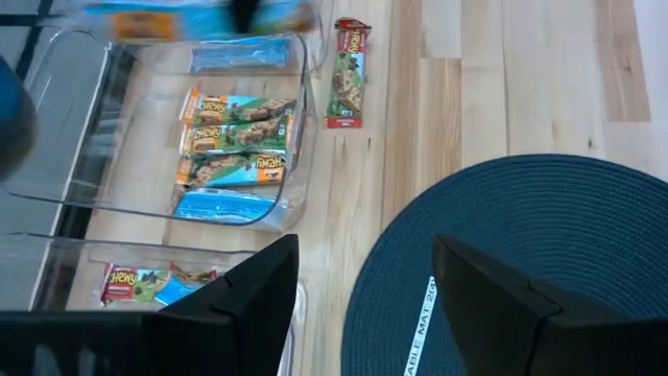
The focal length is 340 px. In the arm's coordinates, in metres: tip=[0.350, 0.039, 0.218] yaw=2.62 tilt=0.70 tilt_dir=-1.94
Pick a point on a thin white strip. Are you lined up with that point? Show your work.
Thin white strip: pixel (47, 249)
Going straight down, the gripper lands at: (378, 291)
Error right in the picture ≈ -0.348 m
Error up in the picture ≈ 0.044 m
Picture right, in the arm's axes = (cos(yaw), sin(yaw)) = (cos(2.62), sin(2.62)) = (-0.867, 0.498)
Picture up, in the arm's axes = (-sin(yaw), cos(yaw)) = (-0.498, -0.867)
Move = error right * picture right + error up * picture up = -0.348 * (-0.867, 0.498) + 0.044 * (-0.498, -0.867) = (0.280, -0.211) m
Target = tip + move = (0.350, 0.039) + (0.280, -0.211) = (0.630, -0.172) m
Length of the move = sqrt(0.280^2 + (-0.211)^2) = 0.351 m
Lined up (within 0.02 m)? 0.351 >= 0.02, so no
